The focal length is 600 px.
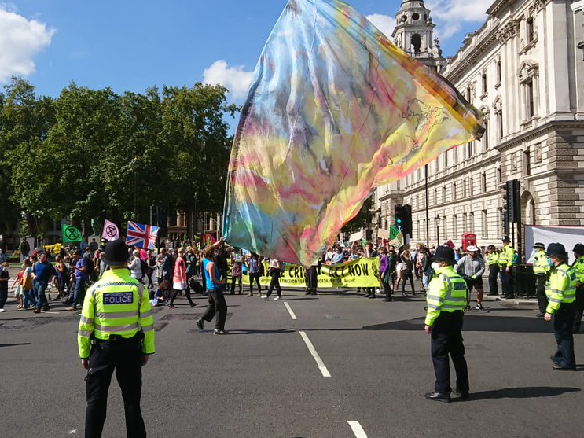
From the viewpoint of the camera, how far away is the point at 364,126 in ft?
31.2

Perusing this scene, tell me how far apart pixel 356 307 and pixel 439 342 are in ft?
35.8

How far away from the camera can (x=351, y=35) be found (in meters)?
9.33

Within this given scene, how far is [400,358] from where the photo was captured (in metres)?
9.59

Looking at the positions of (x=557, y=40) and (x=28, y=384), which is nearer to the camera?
(x=28, y=384)

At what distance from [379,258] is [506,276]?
4.35m

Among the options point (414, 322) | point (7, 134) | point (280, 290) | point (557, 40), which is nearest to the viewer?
point (414, 322)

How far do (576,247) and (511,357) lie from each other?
7.54 feet

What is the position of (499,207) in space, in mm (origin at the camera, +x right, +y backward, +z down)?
(19076, -58049, -1109)

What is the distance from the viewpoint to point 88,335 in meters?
4.97

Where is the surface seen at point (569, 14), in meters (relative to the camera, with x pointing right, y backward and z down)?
(19.05, -43.63, -14.15)

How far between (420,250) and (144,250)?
11.6 metres

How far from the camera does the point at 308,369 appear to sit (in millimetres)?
8656

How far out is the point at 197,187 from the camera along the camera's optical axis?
54.9 meters

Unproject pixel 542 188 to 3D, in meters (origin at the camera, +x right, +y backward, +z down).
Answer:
(18.20, -46.10, -2.26)

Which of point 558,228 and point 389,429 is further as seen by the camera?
point 558,228

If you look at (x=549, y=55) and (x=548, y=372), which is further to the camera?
(x=549, y=55)

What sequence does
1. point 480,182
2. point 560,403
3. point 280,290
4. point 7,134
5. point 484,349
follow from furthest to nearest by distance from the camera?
point 480,182 > point 7,134 > point 280,290 > point 484,349 > point 560,403

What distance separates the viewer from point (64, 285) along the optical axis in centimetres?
2169

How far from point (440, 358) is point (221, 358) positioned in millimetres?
3682

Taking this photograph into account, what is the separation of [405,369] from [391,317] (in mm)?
6632

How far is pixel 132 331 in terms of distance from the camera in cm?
506

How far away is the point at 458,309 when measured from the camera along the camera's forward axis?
7.27 meters
